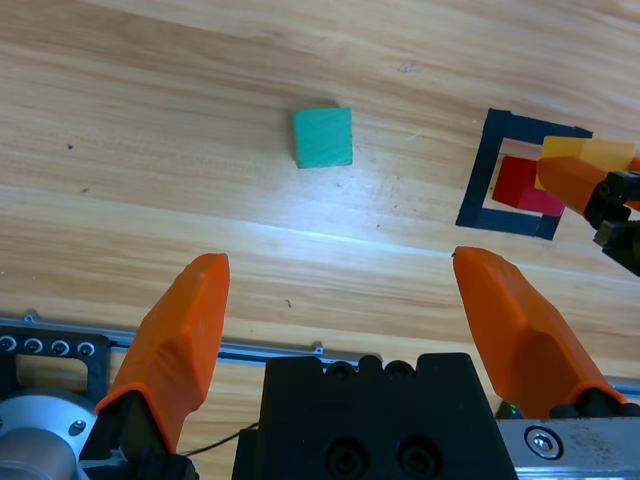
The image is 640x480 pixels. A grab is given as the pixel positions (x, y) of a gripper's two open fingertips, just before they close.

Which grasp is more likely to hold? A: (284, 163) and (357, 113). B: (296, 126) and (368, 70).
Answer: A

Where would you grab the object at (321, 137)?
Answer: [[278, 138], [357, 134]]

